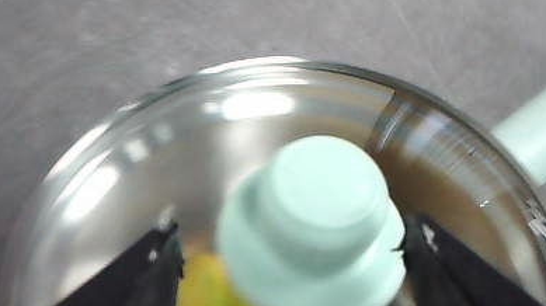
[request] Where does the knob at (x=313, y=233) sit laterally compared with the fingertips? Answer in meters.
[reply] Right: 0.003 m.
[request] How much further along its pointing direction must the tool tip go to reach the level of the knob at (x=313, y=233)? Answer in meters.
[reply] 0.018 m.
